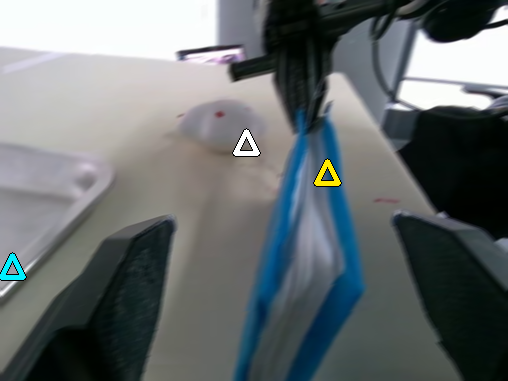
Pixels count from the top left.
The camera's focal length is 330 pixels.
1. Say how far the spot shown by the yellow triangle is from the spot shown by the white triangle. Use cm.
around 17.2 centimeters
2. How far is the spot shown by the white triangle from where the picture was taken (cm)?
around 32.6 centimeters
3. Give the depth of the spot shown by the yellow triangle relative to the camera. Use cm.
around 16.4 centimeters
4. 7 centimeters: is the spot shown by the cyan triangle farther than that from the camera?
yes
